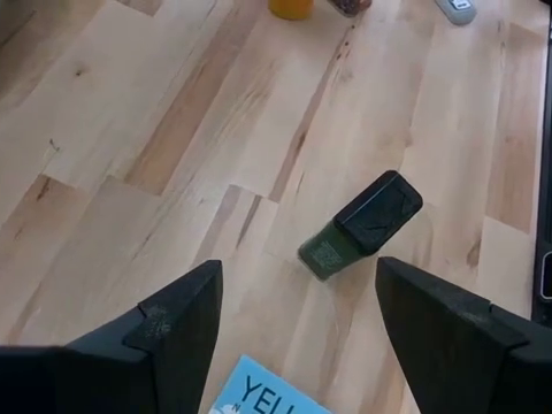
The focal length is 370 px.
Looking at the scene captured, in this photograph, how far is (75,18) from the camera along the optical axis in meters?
0.324

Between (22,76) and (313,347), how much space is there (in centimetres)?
31.3

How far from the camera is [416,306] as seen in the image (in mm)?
83

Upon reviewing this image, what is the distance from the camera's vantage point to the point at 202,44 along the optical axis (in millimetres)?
346

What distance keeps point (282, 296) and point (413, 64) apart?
0.285 metres

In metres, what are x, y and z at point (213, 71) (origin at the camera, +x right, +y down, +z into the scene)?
(-0.057, -0.123, 0.337)

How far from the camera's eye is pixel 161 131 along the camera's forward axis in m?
0.303

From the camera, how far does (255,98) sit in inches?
13.25

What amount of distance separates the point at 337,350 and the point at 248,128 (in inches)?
7.59

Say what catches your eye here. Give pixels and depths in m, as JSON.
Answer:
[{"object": "tin", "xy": [361, 224], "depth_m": 0.220}]

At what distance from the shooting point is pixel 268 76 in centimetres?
34.9

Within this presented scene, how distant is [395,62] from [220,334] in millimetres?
320

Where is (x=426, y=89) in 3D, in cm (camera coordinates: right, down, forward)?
(15.4, -12.1, 39.0)

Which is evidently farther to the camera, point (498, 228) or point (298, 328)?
point (498, 228)

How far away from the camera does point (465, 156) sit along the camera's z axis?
14.45 inches

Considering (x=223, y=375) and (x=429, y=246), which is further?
(x=429, y=246)

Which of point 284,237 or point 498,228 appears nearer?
point 284,237

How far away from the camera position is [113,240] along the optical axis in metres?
0.263
